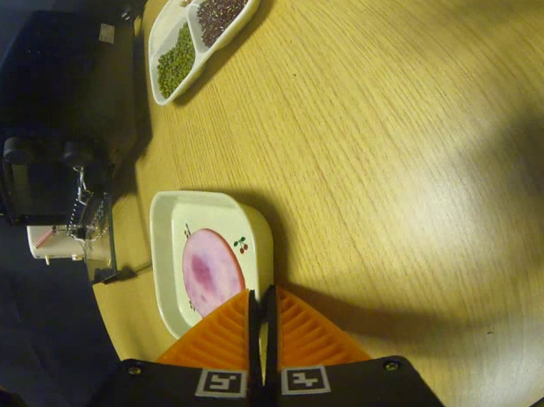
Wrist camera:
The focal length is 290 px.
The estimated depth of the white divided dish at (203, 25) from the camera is 0.17 m.
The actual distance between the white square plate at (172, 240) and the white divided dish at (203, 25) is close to 0.21 m.
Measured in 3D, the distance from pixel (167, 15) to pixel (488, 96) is 0.29 m.
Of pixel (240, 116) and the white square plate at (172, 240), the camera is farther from the white square plate at (172, 240).
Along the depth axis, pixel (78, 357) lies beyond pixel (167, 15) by 0.66 m.
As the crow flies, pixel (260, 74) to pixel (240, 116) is 0.03 m.
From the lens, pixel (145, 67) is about 0.29 m away.
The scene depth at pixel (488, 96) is 0.07 m.
